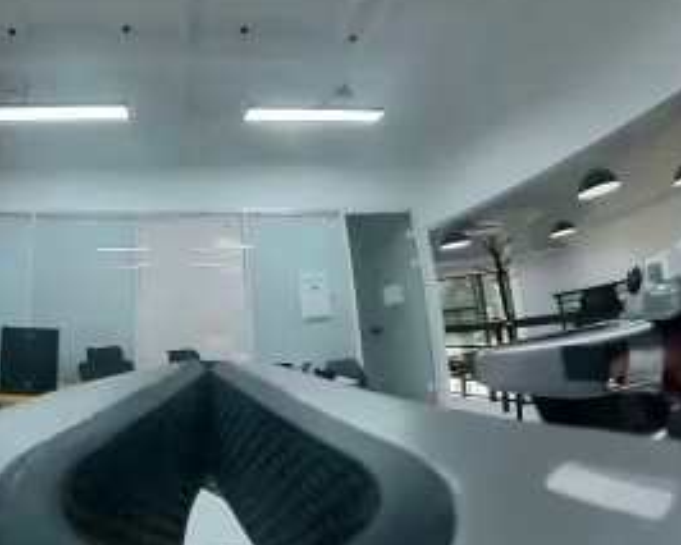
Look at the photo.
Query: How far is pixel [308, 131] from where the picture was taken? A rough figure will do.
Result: 4.8 m
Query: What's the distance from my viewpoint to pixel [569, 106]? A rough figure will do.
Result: 3.0 m
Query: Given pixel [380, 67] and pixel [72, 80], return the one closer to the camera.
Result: pixel [72, 80]
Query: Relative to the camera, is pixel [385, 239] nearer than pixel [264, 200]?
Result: no
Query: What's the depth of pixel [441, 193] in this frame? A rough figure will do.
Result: 4.7 m
